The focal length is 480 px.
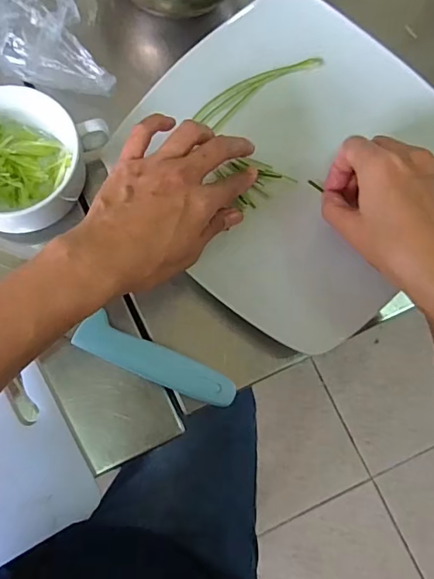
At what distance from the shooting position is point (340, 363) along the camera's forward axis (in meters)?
1.229

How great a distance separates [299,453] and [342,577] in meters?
0.280

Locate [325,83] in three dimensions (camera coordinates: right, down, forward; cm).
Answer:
(8.7, -17.2, 41.9)

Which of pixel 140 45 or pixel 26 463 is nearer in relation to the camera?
pixel 26 463

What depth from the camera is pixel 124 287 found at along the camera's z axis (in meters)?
0.291

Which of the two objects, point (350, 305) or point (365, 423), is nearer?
point (350, 305)

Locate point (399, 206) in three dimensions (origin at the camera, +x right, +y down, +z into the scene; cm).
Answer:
(11.1, -5.1, 31.7)

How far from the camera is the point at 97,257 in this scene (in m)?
0.283

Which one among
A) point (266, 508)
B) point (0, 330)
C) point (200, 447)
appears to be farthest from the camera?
point (266, 508)

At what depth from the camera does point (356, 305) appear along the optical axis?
1.241ft

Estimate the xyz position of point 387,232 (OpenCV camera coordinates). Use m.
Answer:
(0.104, -0.036, 0.320)

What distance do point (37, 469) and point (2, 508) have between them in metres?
0.035

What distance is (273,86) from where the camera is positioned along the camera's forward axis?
1.356 feet

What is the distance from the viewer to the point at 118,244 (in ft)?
0.957

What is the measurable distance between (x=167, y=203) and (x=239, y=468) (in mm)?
405

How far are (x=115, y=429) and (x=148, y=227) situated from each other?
0.263 metres

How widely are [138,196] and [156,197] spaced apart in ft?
0.039

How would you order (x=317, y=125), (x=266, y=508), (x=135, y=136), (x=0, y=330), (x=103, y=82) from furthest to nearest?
(x=266, y=508) → (x=317, y=125) → (x=103, y=82) → (x=135, y=136) → (x=0, y=330)

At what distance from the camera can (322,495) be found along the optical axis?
117.9 cm

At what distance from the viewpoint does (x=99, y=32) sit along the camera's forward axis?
0.464 meters

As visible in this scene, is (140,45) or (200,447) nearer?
(140,45)

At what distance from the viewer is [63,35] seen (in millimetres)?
358

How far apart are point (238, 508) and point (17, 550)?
294 mm
